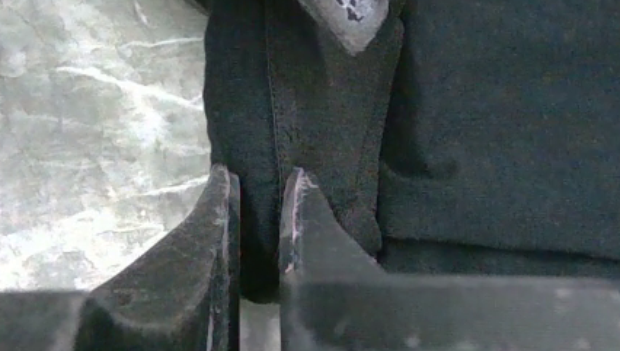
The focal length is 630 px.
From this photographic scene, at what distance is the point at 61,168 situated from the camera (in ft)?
0.540

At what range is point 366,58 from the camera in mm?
165

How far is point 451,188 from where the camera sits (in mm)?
167

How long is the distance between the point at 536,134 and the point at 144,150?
0.109 metres

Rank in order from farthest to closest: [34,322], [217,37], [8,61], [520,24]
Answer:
[520,24] > [8,61] > [217,37] > [34,322]

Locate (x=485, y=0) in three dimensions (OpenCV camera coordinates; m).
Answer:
(0.054, -0.054, 0.191)

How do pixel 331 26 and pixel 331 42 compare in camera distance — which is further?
pixel 331 42

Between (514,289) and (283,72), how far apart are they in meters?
0.119

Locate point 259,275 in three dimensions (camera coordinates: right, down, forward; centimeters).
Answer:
(-1.1, 2.1, 13.7)

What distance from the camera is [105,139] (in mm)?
168

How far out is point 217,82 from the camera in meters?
0.146

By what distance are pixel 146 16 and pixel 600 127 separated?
136mm

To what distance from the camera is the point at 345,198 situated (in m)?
0.155

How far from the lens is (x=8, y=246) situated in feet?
0.518

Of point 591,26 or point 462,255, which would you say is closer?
point 462,255

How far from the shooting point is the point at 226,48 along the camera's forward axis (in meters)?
0.147

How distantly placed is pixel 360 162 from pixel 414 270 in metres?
0.031

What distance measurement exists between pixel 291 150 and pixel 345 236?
0.157 ft

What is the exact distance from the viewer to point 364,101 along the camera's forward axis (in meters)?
0.164

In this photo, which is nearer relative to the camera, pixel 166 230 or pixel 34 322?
pixel 34 322

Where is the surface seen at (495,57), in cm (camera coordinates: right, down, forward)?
(5.5, -3.5, 18.6)

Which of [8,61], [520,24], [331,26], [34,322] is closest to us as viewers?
[34,322]

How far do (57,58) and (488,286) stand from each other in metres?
0.162
